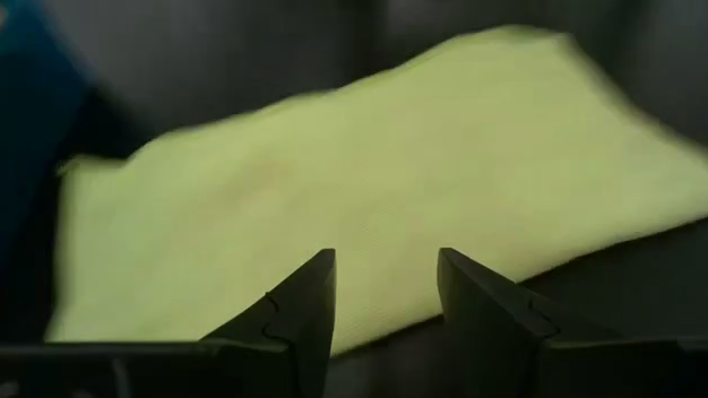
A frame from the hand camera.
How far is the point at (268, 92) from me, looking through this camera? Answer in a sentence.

In camera coordinates, the point at (268, 92) has a depth of 249 millimeters.

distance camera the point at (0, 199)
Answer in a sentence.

By my estimate, the point at (0, 199) is 215 millimeters from the camera.

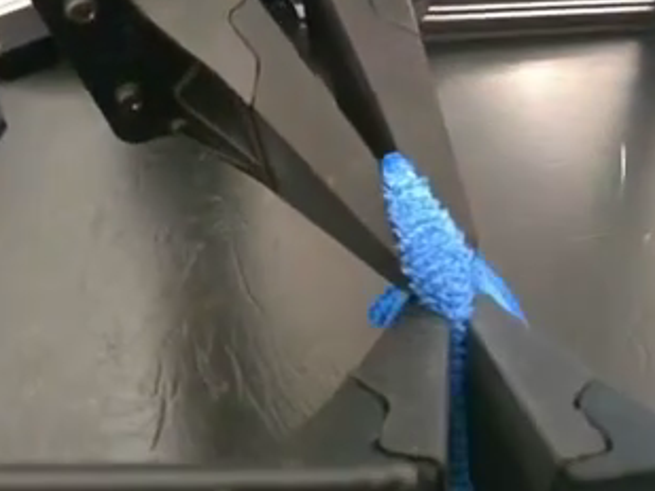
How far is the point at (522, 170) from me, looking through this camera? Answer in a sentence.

In camera coordinates, the point at (522, 170) has a depth of 348 millimeters.

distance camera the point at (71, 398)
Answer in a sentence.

By my estimate, the point at (71, 398) is 253 millimeters from the camera.

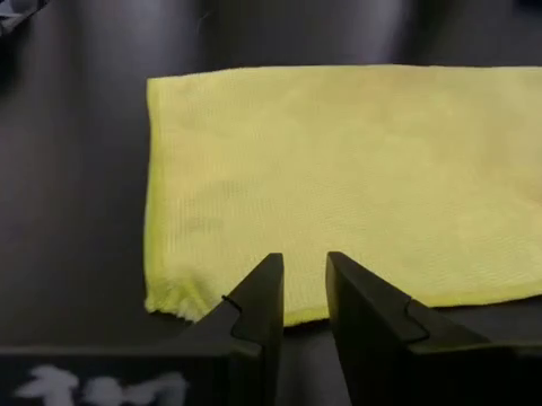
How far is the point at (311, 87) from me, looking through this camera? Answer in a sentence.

In camera coordinates, the point at (311, 87) has a depth of 225 millimeters.

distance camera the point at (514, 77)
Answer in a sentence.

By my estimate, the point at (514, 77) is 246 millimeters from the camera.

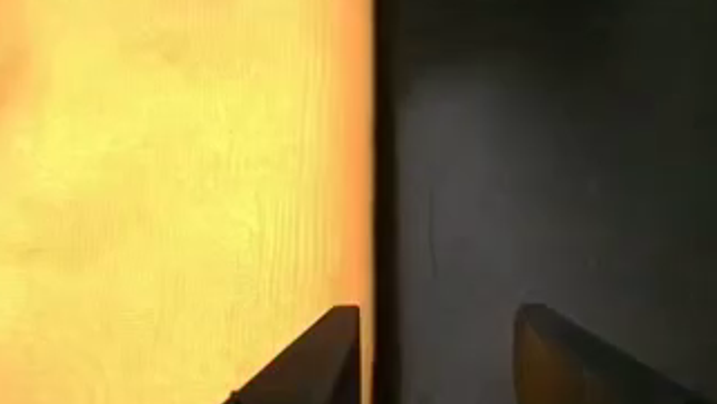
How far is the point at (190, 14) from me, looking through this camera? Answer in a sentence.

In camera coordinates, the point at (190, 14) has a depth of 235 millimeters.

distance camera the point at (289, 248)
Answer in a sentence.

By my estimate, the point at (289, 248) is 189 millimeters from the camera.

